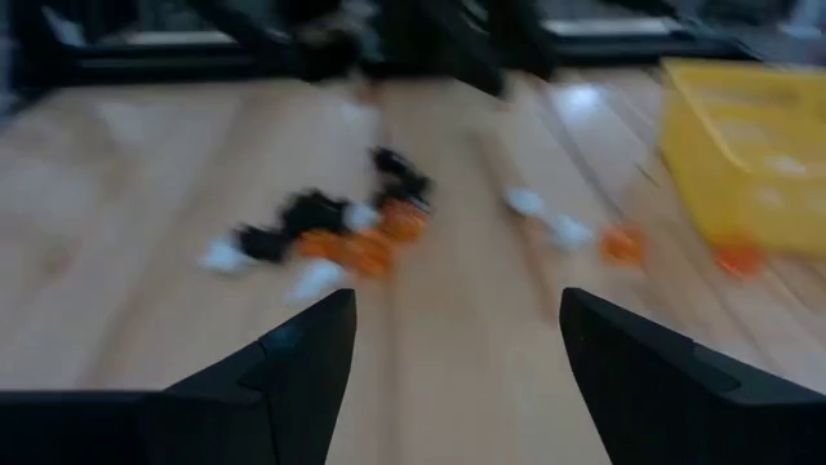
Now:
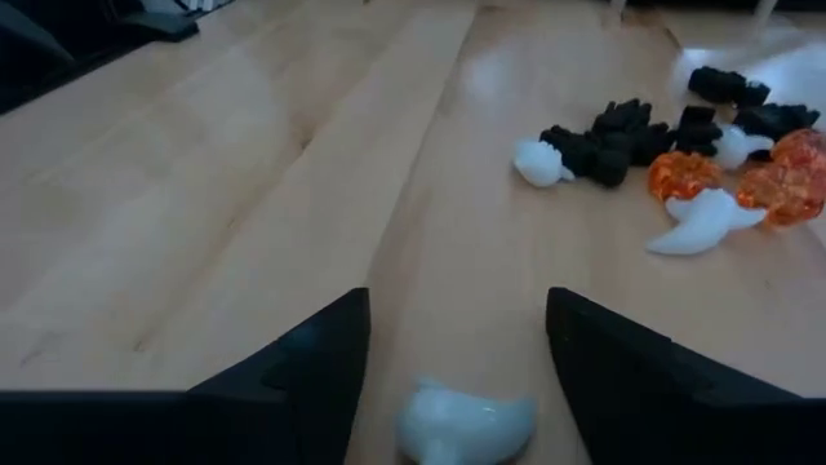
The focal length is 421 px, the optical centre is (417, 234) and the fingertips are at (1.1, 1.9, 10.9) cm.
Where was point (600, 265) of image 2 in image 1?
[246, 321]
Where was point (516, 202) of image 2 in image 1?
[210, 288]
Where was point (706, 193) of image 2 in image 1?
[315, 261]
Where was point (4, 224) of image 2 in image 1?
out of view
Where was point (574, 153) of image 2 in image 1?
[250, 245]
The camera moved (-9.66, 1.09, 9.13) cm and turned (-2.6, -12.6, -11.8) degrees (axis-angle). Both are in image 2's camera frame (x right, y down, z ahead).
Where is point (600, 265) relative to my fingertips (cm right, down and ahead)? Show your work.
Match in image 1: (246, 321)
Lens distortion: small
Without the rotation = (246, 321) rotated by (2.6, 12.6, 11.8) degrees = (336, 271)
Parallax in x = 336 − 600 = -264 px
Pixels from centre = 336 − 417 = -81 px
Depth = (focal length × move right − pixels from centre × move ahead) / parallax = (421 × (-9.66) − (-81) × 9.13) / (-264) = (-4066.86 − (-739.53)) / (-264) = -3327.33 / (-264) = 12.6 cm
Right of the camera = (x − centre x) × depth / focal length = (600 − 417) × 12.6 / 421 = 5.5 cm
Down from the camera = (y − centre y) × depth / focal length = (265 − 234) × 12.6 / 421 = 0.9 cm
From the fingertips = (right, down, depth) − fingertips = (5.5, 0.9, 12.6) − (1.1, 1.9, 10.9) = (4.4, -1.0, 1.7) cm
Is that point where the fingertips would close? no
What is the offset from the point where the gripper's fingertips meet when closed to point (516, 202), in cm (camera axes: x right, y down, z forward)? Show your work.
Match in image 1: (210, 288)
Lens distortion: small
Without the rotation = (210, 288) rotated by (2.6, 12.6, 11.8) degrees = (311, 234)
Parallax in x = 311 − 516 = -205 px
Pixels from centre = 311 − 417 = -106 px
Depth = (focal length × move right − pixels from centre × move ahead) / parallax = (421 × (-9.66) − (-106) × 9.13) / (-205) = (-4066.86 − (-967.78)) / (-205) = -3099.08 / (-205) = 15.1 cm
Right of the camera = (x − centre x) × depth / focal length = (516 − 417) × 15.1 / 421 = 3.6 cm
Down from the camera = (y − centre y) × depth / focal length = (202 − 234) × 15.1 / 421 = -1.1 cm
From the fingertips = (right, down, depth) − fingertips = (3.6, -1.1, 15.1) − (1.1, 1.9, 10.9) = (2.5, -3.0, 4.2) cm
Is that point where the fingertips would close? no
